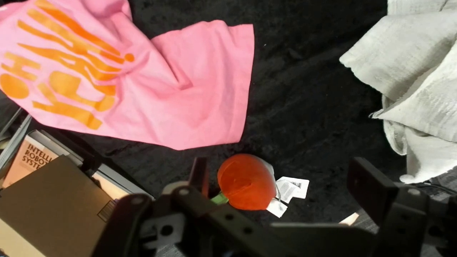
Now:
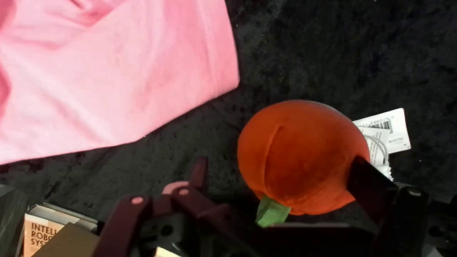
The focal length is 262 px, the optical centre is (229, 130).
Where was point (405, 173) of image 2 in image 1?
[299, 208]
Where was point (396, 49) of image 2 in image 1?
[314, 154]
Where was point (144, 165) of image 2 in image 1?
[172, 159]
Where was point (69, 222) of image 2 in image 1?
[62, 154]
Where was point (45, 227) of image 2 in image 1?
[40, 151]
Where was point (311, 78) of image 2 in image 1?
[273, 151]
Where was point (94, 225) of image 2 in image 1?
[80, 162]
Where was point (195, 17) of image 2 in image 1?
[231, 109]
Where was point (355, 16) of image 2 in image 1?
[302, 133]
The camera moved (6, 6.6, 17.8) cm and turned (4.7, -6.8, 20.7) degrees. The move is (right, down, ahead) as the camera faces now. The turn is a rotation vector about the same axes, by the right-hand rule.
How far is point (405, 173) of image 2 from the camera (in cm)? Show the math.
Same point in image 1: (299, 208)
Lens distortion: small
Without the rotation = (299, 208) rotated by (-4.7, 6.8, -20.7) degrees = (364, 198)
Disparity in x = 364 − 405 = -41 px
Pixels from centre = 364 − 229 = 135 px
Depth = (focal length × move right − pixels from centre × move ahead) ÷ disparity = (262 × 6 − 135 × 17.8) ÷ (-41) = (1572 − 2403) ÷ (-41) = -831 ÷ (-41) = 20.3 cm
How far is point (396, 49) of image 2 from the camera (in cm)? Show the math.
Same point in image 1: (314, 154)
Lens distortion: small
Without the rotation = (314, 154) rotated by (-4.7, 6.8, -20.7) degrees = (357, 138)
Disparity in y = 138 − 49 = 89 px
Pixels from centre = 138 − 130 = 8 px
Depth = (focal length × move down − pixels from centre × move ahead) ÷ disparity = (262 × 6.6 − 8 × 17.8) ÷ 89 = (1729.2 − 142.4) ÷ 89 = 1586.8 ÷ 89 = 17.8 cm
